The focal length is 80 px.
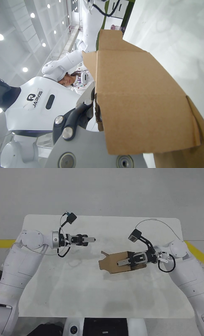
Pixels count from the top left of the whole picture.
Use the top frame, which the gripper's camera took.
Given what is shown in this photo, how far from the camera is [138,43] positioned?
35.9 centimetres

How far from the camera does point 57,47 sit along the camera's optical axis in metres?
5.335

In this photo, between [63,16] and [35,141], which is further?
[63,16]

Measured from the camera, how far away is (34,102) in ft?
0.976

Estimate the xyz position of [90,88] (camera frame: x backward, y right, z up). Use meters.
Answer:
(-0.107, -0.015, -0.013)

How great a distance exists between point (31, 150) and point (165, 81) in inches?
20.97

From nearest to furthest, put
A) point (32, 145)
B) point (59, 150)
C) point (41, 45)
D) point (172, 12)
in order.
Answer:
1. point (59, 150)
2. point (172, 12)
3. point (32, 145)
4. point (41, 45)

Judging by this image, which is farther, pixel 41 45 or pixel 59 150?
pixel 41 45

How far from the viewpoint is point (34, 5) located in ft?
10.593

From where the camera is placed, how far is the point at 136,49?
10.9 centimetres

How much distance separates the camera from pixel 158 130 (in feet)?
0.144

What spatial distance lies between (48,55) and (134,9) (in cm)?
567.8

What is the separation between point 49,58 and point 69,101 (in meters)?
5.659

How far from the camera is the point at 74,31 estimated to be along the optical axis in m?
5.859

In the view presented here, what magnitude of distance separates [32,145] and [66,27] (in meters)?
7.379

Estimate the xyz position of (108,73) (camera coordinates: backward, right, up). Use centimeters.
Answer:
(-7.5, 0.7, 0.6)

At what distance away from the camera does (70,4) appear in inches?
200.91
